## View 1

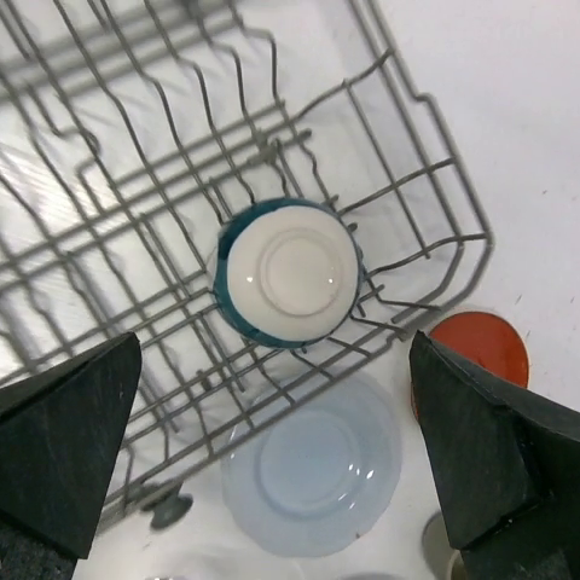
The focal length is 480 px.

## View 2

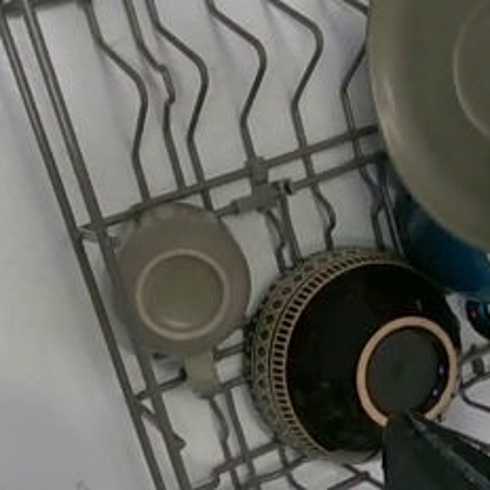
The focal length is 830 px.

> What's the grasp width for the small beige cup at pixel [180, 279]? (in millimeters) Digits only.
62
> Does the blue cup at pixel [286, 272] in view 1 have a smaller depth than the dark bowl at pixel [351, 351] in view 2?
yes
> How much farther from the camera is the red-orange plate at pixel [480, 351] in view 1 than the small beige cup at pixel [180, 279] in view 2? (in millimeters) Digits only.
76
